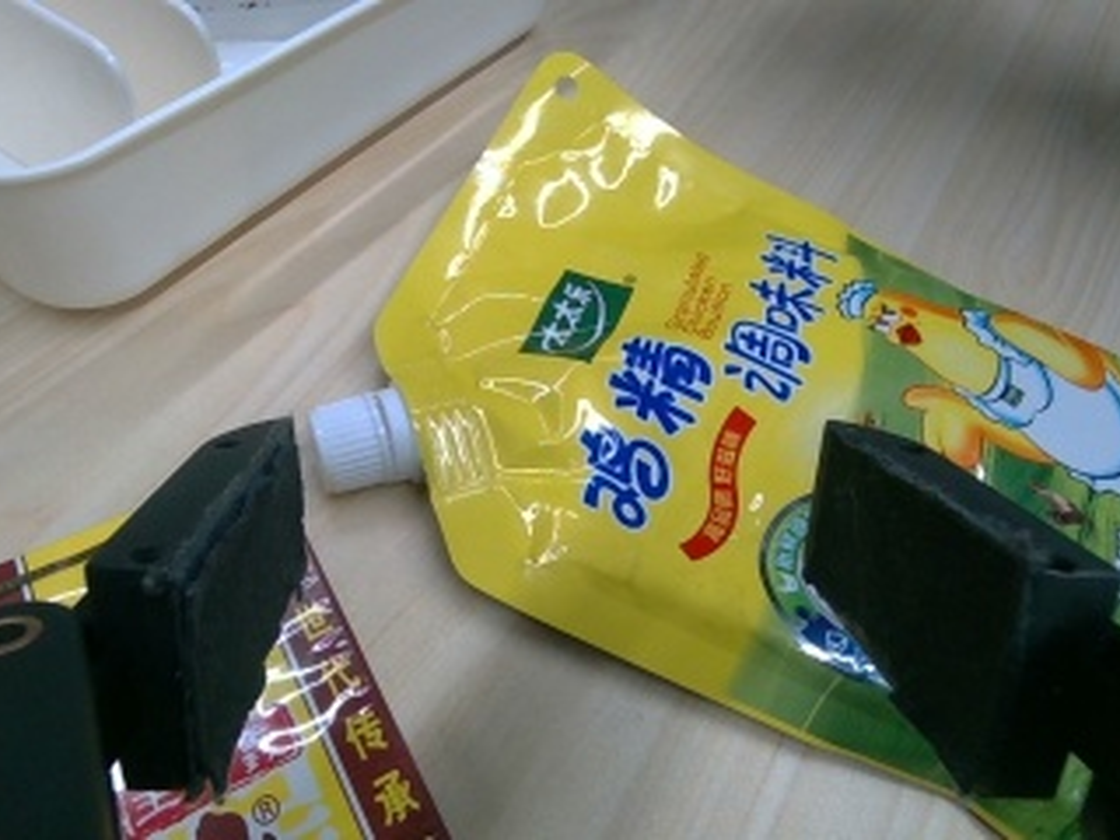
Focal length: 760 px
The width across the white cap located at [362, 439] works out to 21 millimetres.
Taking depth into account, the yellow spouted pouch located at [729, 386] and the white cap located at [362, 439] are 86 millimetres apart.
